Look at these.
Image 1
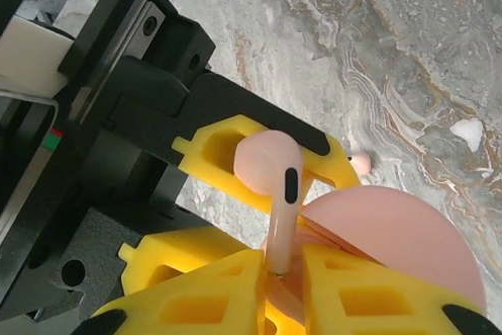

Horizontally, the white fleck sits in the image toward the right.
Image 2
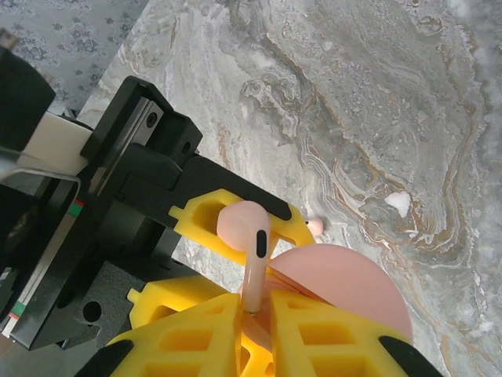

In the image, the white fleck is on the right.
